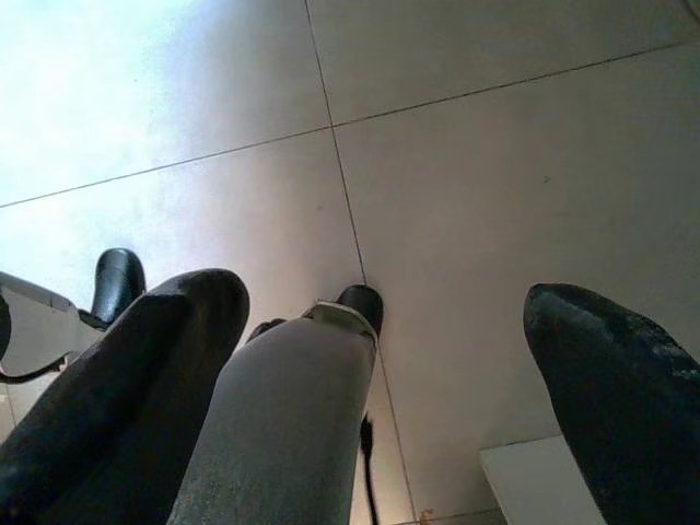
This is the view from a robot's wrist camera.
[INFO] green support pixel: green support not found
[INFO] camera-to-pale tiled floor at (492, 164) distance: 0.583 metres
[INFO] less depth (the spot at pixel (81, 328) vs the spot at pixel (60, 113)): the spot at pixel (81, 328)
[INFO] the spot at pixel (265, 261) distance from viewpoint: 0.612 metres
